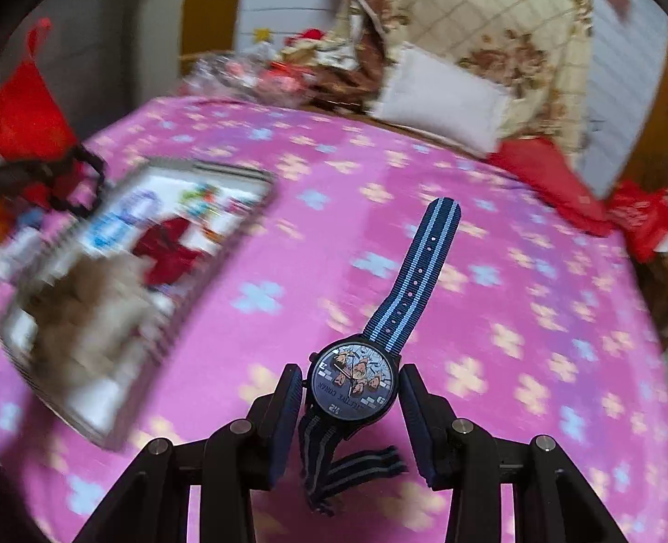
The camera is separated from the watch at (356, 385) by 0.11 metres.
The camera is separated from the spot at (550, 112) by 0.67 metres.
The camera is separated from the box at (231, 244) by 0.27 metres.
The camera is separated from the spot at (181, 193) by 0.34 metres.
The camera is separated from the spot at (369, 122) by 0.79 metres.
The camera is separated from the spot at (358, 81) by 0.76 metres.
